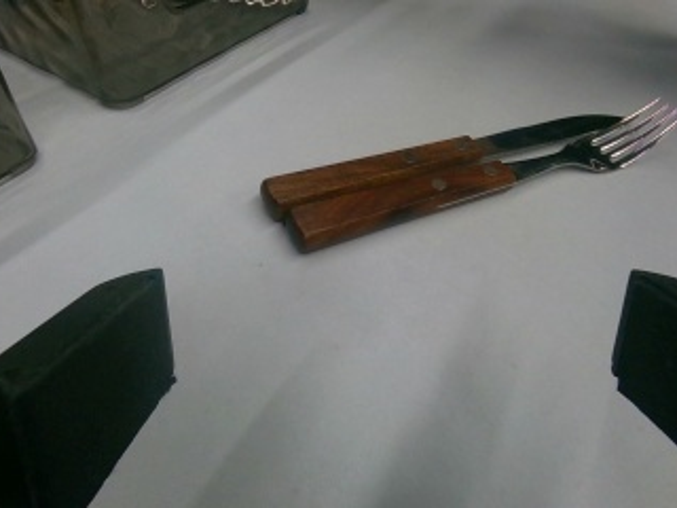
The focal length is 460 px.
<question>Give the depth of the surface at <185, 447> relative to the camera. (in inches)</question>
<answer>The surface at <185, 447> sits about 4.7 in away.</answer>
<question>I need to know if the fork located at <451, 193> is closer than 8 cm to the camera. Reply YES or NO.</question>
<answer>NO</answer>
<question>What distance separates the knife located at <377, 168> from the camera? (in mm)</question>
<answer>Estimated at 181 mm.</answer>
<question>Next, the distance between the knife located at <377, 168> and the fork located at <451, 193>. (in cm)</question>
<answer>I'd say 3.1 cm.</answer>
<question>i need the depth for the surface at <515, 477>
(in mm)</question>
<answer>It's roughly 124 mm from the lens.</answer>
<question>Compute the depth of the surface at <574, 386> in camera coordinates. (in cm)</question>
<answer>Its depth is about 14.3 cm.</answer>
